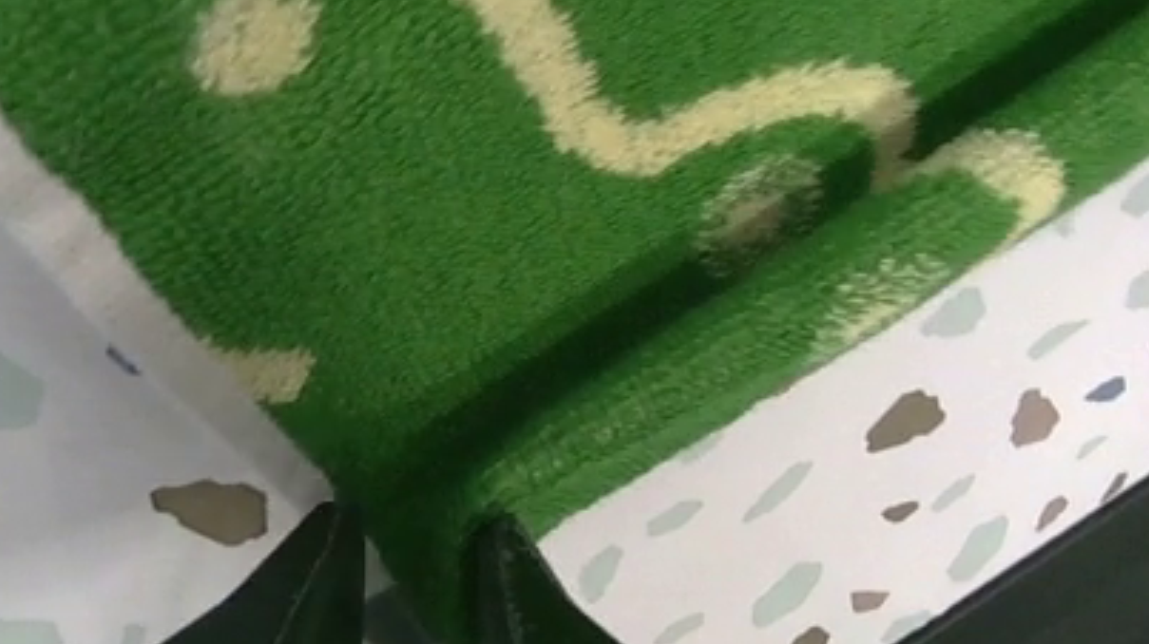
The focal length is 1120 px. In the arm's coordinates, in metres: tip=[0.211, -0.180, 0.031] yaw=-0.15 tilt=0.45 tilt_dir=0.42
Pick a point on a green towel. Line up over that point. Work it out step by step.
Green towel: at (537, 38)
Spot straight below the gripper: (413, 519)
Gap right in the image ≈ 0.016 m
Gap up in the image ≈ 0.063 m
Image right, in the arm's axes = (cos(yaw), sin(yaw)) = (cos(-0.15), sin(-0.15)) = (0.989, -0.149)
Image up, in the arm's axes = (-sin(yaw), cos(yaw)) = (0.149, 0.989)
Move = gap right × image right + gap up × image up = 0.016 × (0.989, -0.149) + 0.063 × (0.149, 0.989) = (0.025, 0.060) m
Target = tip + move = (0.211, -0.180) + (0.025, 0.060) = (0.236, -0.120) m
Distance to move = √(0.025² + 0.060²) = 0.065 m
Lined up before the move (within 0.02 m)? 0.065 ≥ 0.02, so no
